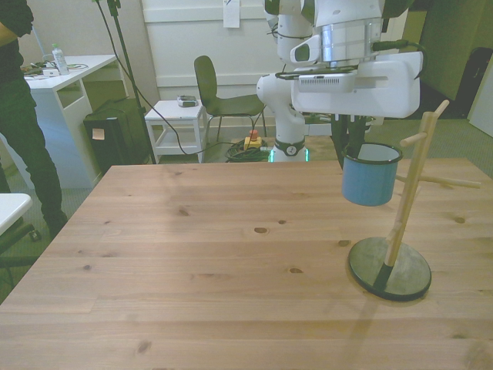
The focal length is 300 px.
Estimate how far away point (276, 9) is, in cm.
81.1
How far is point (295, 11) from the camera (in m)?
0.81
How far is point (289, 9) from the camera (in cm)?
81.0
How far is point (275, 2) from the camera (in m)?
0.79
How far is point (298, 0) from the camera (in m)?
0.78
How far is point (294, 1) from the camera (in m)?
0.79
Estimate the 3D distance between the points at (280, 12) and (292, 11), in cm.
3.4
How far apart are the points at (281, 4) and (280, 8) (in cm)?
1.4
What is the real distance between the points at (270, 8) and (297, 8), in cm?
7.2
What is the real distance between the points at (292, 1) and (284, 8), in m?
0.03
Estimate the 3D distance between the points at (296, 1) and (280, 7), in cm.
4.4
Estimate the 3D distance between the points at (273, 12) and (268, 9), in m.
0.02
